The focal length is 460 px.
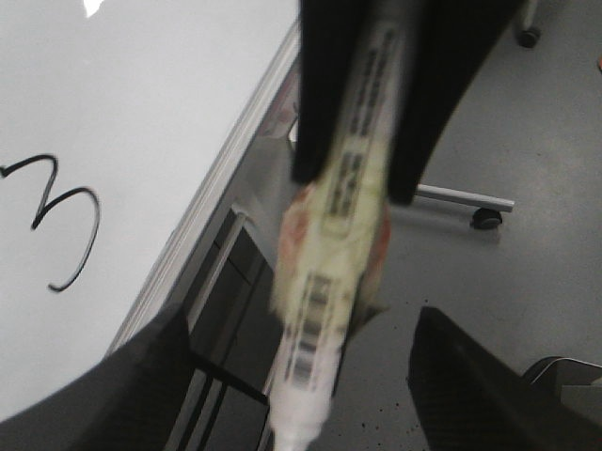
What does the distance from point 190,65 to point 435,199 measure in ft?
3.400

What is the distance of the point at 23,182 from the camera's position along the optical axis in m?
0.270

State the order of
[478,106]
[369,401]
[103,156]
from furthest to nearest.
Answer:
1. [478,106]
2. [369,401]
3. [103,156]

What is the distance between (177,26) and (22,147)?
0.465 feet

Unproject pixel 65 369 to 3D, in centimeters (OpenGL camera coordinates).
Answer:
(-14.0, -9.6, -27.7)

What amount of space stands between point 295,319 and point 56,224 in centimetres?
23.1

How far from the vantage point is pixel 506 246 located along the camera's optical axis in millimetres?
1165

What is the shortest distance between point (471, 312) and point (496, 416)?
111.0cm

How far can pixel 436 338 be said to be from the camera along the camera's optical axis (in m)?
0.098

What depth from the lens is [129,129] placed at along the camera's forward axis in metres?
0.315

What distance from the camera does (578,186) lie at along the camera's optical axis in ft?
3.972

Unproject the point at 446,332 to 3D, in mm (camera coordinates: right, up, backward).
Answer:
(31, -27, -99)

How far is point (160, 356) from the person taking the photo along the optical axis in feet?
0.303

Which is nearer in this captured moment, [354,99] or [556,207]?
[354,99]

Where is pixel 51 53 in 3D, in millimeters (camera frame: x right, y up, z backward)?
(-152, 94, -285)

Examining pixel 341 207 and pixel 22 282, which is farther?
pixel 22 282

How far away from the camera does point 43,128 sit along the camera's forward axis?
0.918 ft

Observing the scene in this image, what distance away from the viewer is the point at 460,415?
0.088 metres

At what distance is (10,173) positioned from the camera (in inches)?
10.50

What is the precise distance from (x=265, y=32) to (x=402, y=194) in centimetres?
34.1

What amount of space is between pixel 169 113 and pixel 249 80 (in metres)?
0.083

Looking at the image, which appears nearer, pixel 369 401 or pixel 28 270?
pixel 28 270

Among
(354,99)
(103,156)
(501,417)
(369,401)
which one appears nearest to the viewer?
(501,417)
